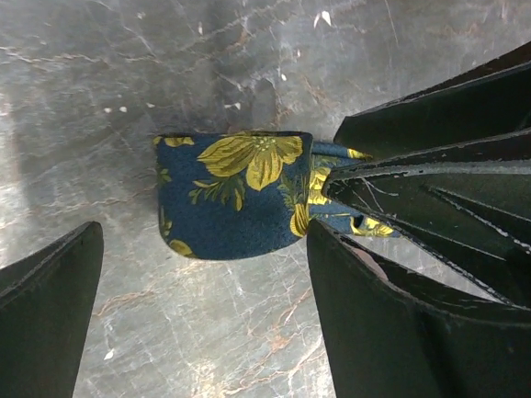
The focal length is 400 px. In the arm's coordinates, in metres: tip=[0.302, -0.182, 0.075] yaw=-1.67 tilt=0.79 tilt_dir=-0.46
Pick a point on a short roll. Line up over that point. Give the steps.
Short roll: at (236, 196)
Where the gripper would land: (203, 228)
Error right in the image ≈ 0.011 m
Error up in the image ≈ 0.013 m
Image right, in the arm's axes = (cos(yaw), sin(yaw)) = (cos(-1.67), sin(-1.67)) = (-0.099, -0.995)
Image up, in the arm's axes = (-sin(yaw), cos(yaw)) = (0.995, -0.099)
Move = error right * image right + error up * image up = 0.011 * (-0.099, -0.995) + 0.013 * (0.995, -0.099) = (0.012, -0.012) m
Goal = tip + move = (0.302, -0.182) + (0.012, -0.012) = (0.314, -0.194) m
Length of the move = sqrt(0.012^2 + (-0.012)^2) = 0.017 m
Lined up before moving (within 0.02 m)? 0.017 < 0.02, so yes
